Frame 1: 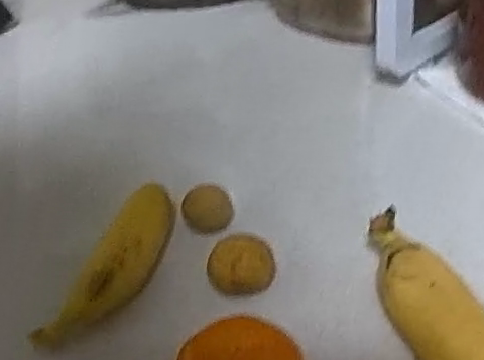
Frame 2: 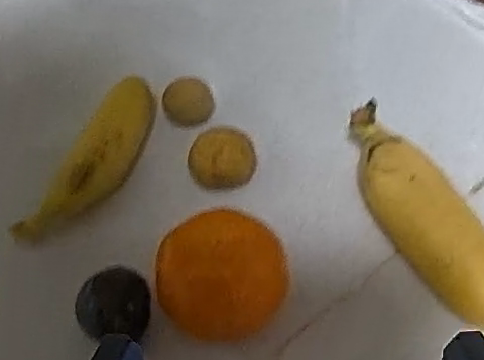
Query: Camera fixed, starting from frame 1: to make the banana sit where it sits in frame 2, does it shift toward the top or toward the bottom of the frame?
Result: Toward the top.
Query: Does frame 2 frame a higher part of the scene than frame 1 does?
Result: No.
